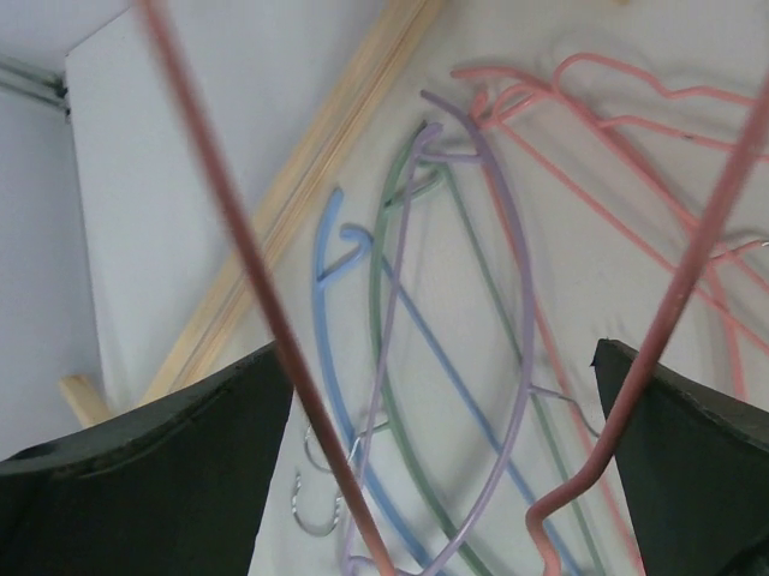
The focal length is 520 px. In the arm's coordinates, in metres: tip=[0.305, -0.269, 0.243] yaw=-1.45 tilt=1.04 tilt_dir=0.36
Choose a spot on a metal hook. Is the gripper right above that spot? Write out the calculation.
Metal hook: pixel (317, 531)
Spot straight below the gripper: (568, 348)
Gap right in the image: about -0.216 m
Gap up in the image: about -0.154 m
Image right, in the arm's axes = (cos(yaw), sin(yaw)) = (cos(-1.45), sin(-1.45)) = (0.121, -0.993)
Image up, in the arm's axes = (-sin(yaw), cos(yaw)) = (0.993, 0.121)
Move = gap right * image right + gap up * image up = -0.216 * (0.121, -0.993) + (-0.154) * (0.993, 0.121) = (-0.179, 0.196) m
New position = tip + move = (0.305, -0.269) + (-0.179, 0.196) = (0.126, -0.073) m
Distance to move = sqrt((-0.179)^2 + 0.196^2) = 0.265 m
Lined up (within 0.02 m)? 0.265 >= 0.02, so no
